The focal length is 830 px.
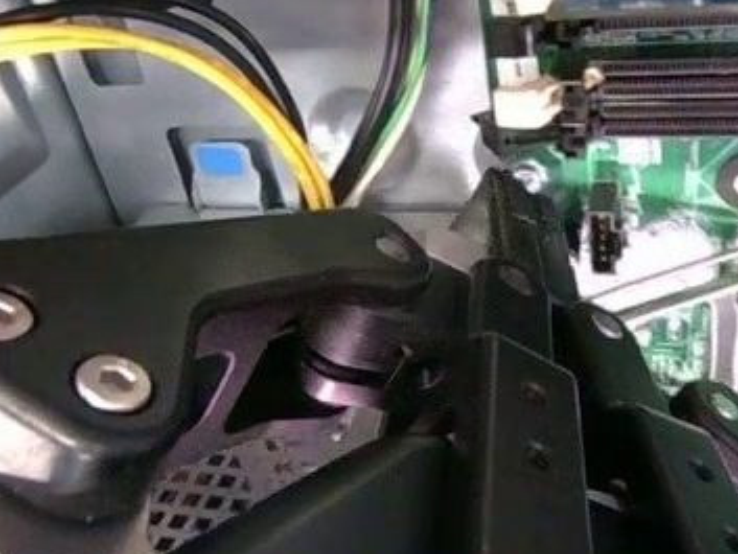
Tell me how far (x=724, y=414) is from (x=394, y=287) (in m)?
0.051

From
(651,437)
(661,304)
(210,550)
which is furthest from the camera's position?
(661,304)

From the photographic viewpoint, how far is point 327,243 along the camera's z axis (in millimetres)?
108

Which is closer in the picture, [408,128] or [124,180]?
[408,128]

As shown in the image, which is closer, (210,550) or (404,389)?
(210,550)

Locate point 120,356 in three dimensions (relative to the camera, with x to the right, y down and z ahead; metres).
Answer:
(-0.022, 0.007, 0.076)

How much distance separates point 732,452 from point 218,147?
0.141 m

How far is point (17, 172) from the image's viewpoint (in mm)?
199

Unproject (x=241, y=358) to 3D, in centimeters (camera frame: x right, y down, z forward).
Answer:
(-1.5, 1.0, 10.2)

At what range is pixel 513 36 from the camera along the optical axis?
0.443ft

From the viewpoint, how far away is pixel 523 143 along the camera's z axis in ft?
0.500

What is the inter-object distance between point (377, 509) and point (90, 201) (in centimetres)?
16.9

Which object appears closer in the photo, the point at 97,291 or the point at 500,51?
the point at 97,291

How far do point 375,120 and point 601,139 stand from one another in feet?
0.146

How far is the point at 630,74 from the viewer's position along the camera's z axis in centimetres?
14.5

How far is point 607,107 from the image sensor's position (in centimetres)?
15.0

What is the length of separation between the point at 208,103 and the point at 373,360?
0.351ft

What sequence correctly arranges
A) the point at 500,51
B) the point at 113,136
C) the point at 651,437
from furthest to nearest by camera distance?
the point at 113,136
the point at 500,51
the point at 651,437

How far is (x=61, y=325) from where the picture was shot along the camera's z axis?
0.077 metres

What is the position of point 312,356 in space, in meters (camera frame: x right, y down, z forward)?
(-0.007, 0.011, 0.114)

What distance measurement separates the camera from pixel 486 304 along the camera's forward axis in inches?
4.38

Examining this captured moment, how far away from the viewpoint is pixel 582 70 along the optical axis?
0.493 ft

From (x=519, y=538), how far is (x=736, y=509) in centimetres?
3.1
